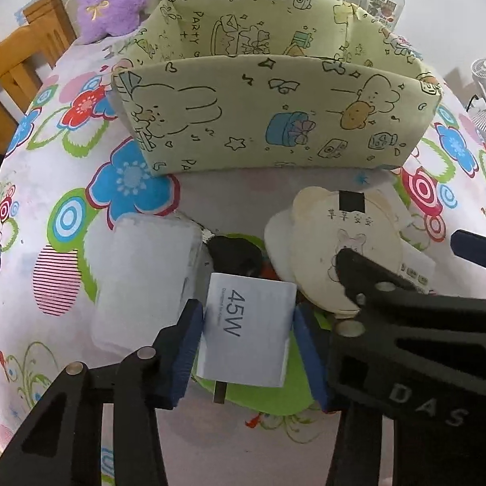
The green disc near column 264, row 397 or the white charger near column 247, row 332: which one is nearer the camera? white charger
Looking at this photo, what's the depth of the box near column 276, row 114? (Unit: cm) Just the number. 13
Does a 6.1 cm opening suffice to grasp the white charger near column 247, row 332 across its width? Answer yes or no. Yes.
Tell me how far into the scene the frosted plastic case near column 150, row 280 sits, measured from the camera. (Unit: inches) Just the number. 5
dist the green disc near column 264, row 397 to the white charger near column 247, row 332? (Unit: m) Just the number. 0.06
